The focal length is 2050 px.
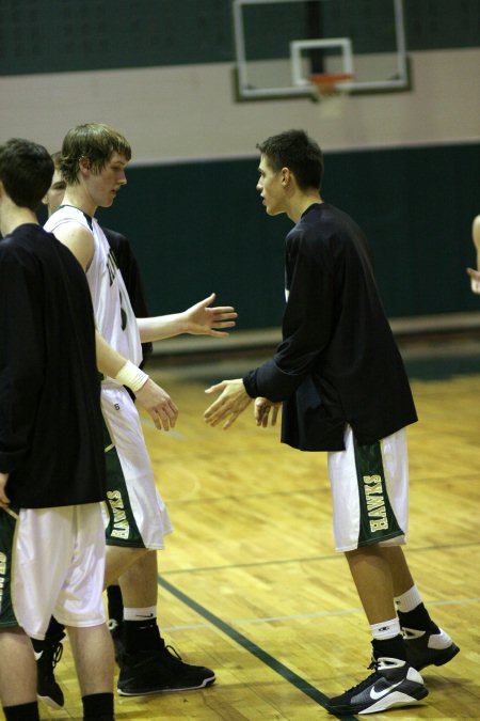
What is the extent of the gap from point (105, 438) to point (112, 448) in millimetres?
42

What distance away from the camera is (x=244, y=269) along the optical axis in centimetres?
2947

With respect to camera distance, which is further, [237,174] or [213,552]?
[237,174]

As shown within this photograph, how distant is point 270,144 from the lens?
6996 mm

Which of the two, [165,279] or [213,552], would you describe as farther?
[165,279]

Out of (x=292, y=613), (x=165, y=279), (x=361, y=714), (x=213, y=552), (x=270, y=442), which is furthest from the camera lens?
(x=165, y=279)

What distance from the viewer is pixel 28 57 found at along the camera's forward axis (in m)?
28.0

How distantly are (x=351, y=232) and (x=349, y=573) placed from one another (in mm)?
3346

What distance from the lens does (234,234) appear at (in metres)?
29.5

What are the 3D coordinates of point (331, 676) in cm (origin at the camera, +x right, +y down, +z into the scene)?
(33, 113, 735)

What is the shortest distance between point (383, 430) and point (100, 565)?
1.36 meters

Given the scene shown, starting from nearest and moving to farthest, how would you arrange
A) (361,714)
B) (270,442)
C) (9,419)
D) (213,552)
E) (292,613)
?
(9,419), (361,714), (292,613), (213,552), (270,442)

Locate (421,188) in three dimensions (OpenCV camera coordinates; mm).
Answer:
(2690, -2540, 30389)

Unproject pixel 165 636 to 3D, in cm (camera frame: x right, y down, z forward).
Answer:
(-30, 113, 844)

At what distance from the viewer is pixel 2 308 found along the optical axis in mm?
5331

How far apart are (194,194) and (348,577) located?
19819mm

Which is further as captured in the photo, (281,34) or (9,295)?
(281,34)

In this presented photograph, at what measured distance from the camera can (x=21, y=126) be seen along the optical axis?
2798 centimetres

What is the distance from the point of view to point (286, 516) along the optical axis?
481 inches

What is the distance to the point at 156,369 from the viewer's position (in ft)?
88.7

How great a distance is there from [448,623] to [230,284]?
21.3 m

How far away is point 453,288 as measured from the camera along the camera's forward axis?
1203 inches

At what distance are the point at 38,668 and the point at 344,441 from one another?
1.38 meters
